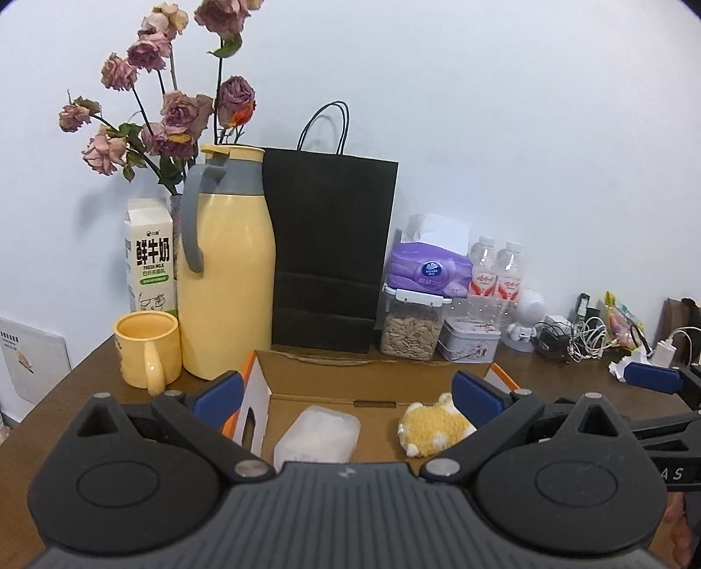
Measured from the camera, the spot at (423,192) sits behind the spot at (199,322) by 9 inches.
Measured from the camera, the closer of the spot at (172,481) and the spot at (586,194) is the spot at (172,481).
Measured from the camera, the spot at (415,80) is 21 inches away.
